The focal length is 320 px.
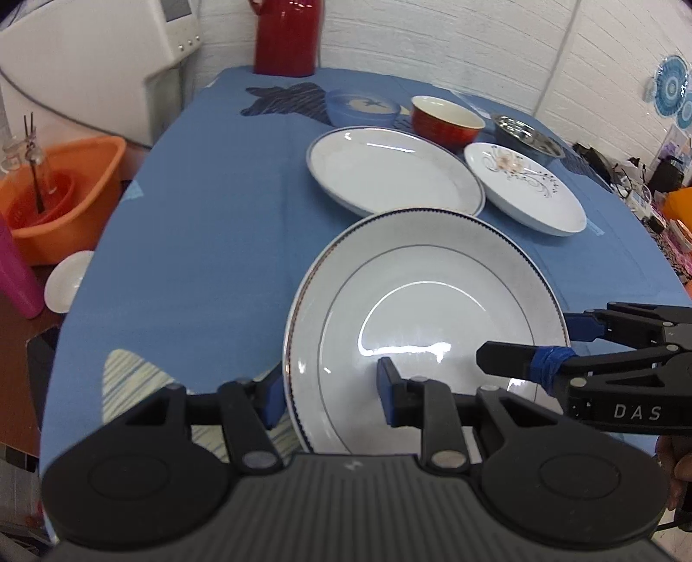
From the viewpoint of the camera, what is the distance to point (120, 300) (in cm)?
18.8

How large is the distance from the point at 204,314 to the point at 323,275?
0.098 meters

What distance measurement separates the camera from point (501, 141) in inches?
18.19

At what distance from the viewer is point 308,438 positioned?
124 mm

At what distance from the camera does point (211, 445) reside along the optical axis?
0.484 ft

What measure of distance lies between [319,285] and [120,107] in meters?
0.611

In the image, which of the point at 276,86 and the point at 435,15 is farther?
the point at 435,15

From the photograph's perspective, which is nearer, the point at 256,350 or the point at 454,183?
the point at 256,350

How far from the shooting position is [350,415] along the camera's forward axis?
14.6 cm

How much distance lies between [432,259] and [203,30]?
2.554 ft

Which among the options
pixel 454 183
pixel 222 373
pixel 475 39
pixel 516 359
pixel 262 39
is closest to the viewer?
pixel 516 359

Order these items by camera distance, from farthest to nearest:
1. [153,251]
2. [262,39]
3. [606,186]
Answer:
[606,186], [262,39], [153,251]

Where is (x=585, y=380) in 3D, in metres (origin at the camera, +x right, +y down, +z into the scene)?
(0.089, 0.036, 0.099)

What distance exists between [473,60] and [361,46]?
12.06 inches

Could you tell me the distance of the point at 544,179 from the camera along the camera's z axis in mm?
400

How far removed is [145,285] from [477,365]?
233 millimetres

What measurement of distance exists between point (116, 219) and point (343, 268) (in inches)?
9.23

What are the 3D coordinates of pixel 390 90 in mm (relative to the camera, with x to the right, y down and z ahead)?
(71, -415, 589)

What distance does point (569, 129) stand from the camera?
2.792 ft

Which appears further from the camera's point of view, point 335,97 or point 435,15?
point 435,15

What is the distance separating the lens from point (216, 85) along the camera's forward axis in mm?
489

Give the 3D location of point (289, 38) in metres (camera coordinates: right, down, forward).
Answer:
(-0.135, -0.504, 0.500)

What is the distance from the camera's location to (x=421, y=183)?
0.328m
